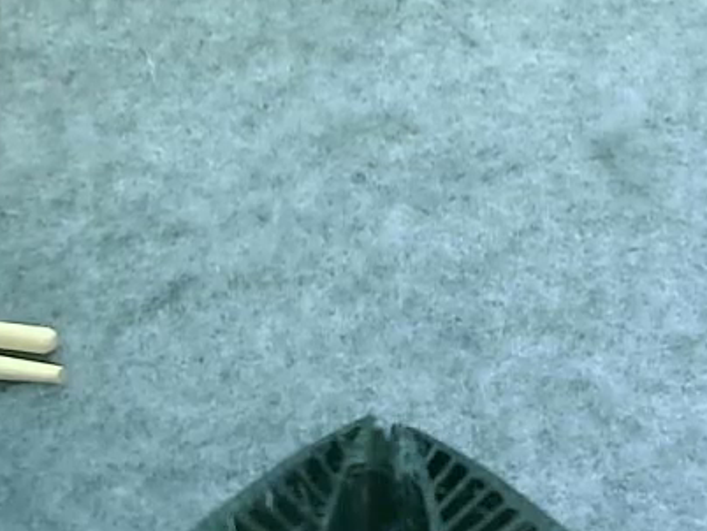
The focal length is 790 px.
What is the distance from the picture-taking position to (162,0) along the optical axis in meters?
0.23

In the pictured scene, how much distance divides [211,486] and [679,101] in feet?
0.49

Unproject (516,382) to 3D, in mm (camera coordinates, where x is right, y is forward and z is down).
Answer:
(36, 172, 26)

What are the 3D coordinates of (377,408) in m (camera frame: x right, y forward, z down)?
(0.005, 0.172, 0.031)

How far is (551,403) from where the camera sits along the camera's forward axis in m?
0.17

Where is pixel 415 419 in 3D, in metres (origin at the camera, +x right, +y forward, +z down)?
(0.013, 0.170, 0.033)

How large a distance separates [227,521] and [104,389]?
0.303ft

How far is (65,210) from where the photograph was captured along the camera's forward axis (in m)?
0.20

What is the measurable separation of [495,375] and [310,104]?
88 mm

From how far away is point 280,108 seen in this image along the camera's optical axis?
0.21 meters

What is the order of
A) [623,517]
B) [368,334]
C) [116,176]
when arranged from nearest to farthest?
[623,517]
[368,334]
[116,176]

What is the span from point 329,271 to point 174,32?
8.7cm

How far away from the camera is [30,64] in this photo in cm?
22.5

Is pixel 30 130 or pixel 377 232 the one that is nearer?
pixel 377 232

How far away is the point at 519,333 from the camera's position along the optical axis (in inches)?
6.98

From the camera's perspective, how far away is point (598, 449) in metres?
0.16

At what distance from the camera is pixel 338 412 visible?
17.3 cm

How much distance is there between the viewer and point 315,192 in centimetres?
19.9

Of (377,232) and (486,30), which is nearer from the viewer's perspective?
(377,232)

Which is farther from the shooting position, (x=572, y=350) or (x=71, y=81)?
(x=71, y=81)

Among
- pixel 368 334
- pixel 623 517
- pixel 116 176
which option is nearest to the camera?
pixel 623 517

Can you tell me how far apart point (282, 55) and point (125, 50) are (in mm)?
42

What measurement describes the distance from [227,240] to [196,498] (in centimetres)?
6.1
